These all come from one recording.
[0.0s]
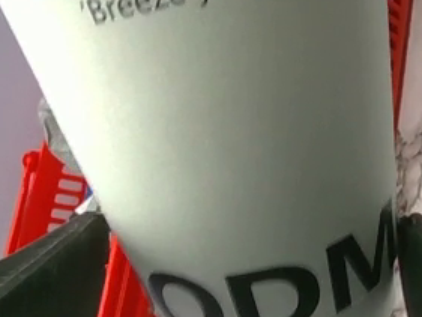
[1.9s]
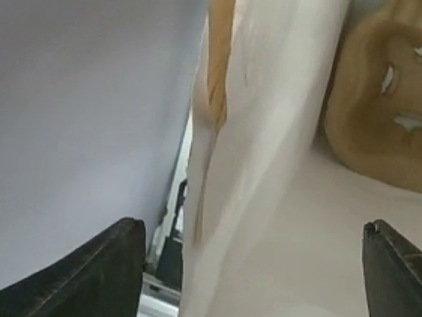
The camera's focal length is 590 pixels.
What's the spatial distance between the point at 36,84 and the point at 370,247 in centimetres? Roughly 17.9 cm in a straight line.
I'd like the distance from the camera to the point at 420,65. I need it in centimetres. Somewhere near 36.1 cm.
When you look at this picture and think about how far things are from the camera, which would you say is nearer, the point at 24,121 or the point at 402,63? Going with the point at 24,121.
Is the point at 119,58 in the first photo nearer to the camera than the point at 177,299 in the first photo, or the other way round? The point at 119,58 in the first photo is closer to the camera.
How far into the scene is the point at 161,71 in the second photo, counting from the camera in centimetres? Looks like 38.8 cm.
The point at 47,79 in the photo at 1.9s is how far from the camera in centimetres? Close to 26.8 cm.
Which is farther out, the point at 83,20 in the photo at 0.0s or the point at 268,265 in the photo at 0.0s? The point at 268,265 in the photo at 0.0s is more distant.
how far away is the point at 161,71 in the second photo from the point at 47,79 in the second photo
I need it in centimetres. That's roughly 12.9 cm.
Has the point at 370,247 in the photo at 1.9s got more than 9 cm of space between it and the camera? yes
